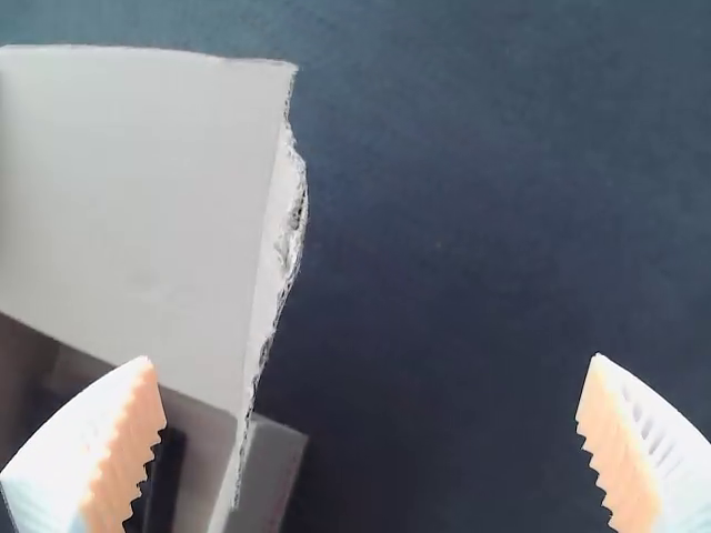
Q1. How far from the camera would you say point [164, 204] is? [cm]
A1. Depth: 21.5 cm.

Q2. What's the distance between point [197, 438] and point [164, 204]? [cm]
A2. Best guess: 14.6 cm.

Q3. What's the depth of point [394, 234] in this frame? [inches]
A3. The depth is 13.0 in.

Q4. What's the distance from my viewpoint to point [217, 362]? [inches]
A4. Roughly 8.6 in.

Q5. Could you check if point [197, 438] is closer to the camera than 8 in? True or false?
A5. false

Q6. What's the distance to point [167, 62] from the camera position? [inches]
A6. About 8.2 in.

